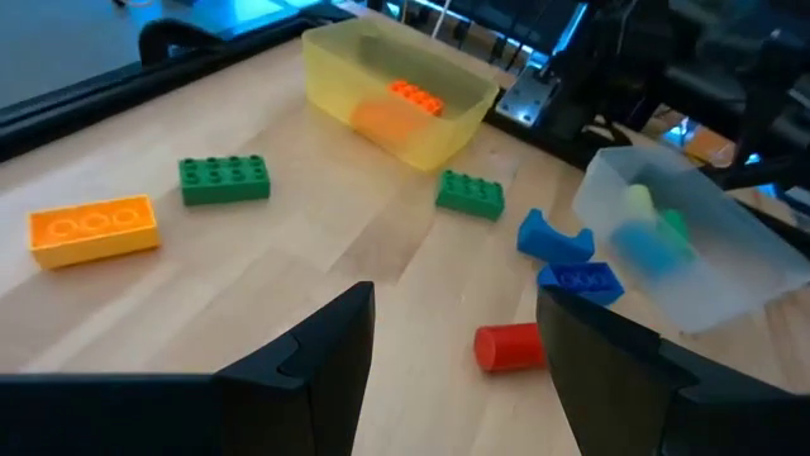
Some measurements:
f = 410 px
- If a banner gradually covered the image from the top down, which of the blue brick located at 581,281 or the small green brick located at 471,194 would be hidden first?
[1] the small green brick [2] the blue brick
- [1] the small green brick
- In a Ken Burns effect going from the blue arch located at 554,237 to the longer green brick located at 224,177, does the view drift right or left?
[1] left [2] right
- [1] left
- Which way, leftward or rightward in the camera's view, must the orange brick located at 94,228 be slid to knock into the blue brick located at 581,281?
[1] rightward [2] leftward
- [1] rightward
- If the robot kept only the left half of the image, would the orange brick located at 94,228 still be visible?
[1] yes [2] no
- [1] yes
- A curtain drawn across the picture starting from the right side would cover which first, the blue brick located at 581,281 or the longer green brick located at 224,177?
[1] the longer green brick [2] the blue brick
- [2] the blue brick
